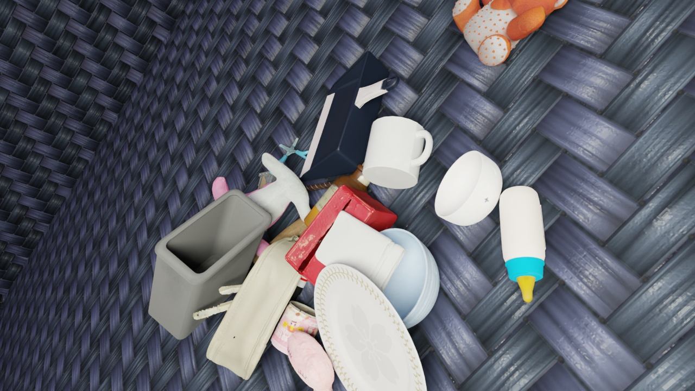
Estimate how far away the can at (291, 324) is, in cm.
85.4
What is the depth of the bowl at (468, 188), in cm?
69.4
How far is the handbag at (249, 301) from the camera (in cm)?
88.2
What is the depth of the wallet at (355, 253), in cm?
70.5
